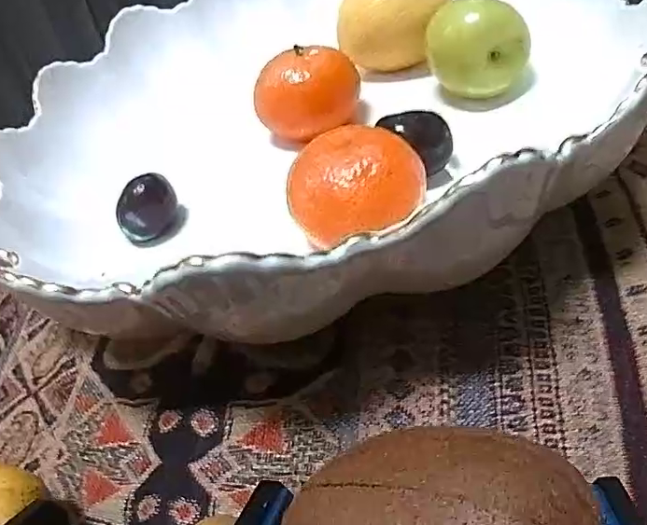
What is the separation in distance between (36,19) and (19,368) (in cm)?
73.1

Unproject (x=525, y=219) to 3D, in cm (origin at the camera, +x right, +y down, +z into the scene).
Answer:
(4.7, -1.1, 13.0)

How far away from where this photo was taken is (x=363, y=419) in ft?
0.518

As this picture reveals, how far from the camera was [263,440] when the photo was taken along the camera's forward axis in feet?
0.531

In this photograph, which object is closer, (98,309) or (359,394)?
(98,309)

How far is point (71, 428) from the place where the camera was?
0.604 ft

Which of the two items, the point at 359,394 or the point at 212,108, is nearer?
the point at 359,394

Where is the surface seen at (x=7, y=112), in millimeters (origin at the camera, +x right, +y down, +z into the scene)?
(-553, -269, 866)

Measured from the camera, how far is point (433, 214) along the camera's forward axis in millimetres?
114

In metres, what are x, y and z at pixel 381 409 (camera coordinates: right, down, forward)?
(0.016, 0.042, 0.159)

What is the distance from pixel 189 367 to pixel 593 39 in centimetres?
20.0

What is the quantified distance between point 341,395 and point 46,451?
0.358ft

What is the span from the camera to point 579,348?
153mm

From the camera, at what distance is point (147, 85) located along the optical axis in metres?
0.297

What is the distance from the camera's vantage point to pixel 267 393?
0.174 meters

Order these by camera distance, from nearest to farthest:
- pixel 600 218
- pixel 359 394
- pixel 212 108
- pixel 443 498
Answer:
pixel 443 498 < pixel 359 394 < pixel 600 218 < pixel 212 108

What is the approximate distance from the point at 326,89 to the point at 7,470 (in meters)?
0.184

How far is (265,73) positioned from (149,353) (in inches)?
5.04

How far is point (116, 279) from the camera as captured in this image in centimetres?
21.1

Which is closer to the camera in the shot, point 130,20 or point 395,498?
point 395,498

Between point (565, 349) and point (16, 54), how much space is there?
92.0 cm

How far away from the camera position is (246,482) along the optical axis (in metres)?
0.153

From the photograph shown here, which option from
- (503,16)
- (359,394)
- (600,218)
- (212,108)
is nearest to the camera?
(359,394)
